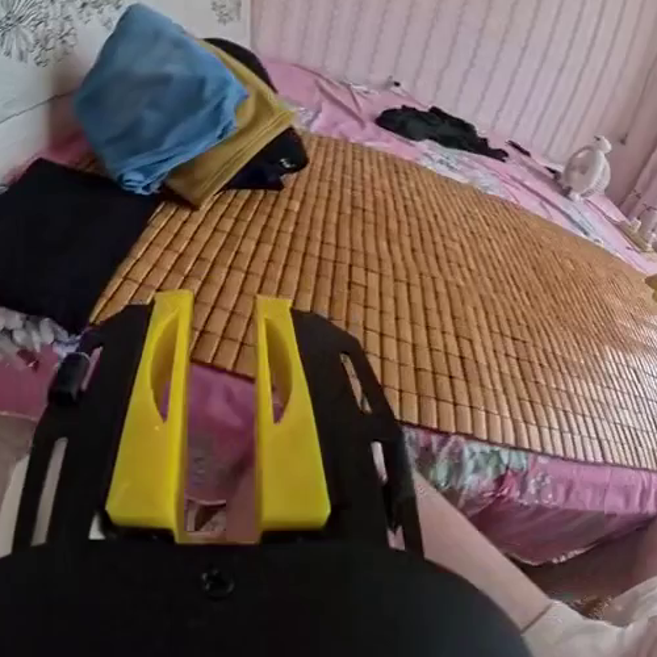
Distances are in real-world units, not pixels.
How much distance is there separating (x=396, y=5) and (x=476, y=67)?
0.619 metres

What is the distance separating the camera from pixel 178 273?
0.504m

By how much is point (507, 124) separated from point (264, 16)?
169.9 cm

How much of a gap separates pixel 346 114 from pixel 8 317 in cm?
138.1

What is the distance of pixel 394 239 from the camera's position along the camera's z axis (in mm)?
751

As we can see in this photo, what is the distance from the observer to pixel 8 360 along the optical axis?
17.10 inches

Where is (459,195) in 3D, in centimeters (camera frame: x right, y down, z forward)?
(41.6, -39.2, 108.1)

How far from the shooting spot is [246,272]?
55.3cm

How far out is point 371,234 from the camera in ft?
2.414

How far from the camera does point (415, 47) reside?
1.866 metres

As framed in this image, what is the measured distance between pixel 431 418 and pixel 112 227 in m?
0.545

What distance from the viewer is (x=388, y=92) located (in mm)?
1936

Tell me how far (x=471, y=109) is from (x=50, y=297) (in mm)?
2558

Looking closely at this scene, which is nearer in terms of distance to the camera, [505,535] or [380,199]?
[505,535]

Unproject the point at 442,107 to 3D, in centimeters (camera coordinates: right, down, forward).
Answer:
(80.0, -136.5, 210.4)

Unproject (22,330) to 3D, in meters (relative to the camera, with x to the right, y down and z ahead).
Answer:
(-0.408, 0.012, 0.386)

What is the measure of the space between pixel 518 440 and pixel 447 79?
2.297 metres

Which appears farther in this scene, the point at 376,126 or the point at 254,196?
the point at 376,126

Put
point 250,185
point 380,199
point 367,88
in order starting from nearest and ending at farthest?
point 250,185, point 380,199, point 367,88

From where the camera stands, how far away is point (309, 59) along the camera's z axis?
1.933 metres

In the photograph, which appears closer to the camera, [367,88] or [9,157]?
[9,157]

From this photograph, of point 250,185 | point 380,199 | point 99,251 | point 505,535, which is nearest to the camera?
point 99,251

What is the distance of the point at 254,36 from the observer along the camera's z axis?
1.816 metres
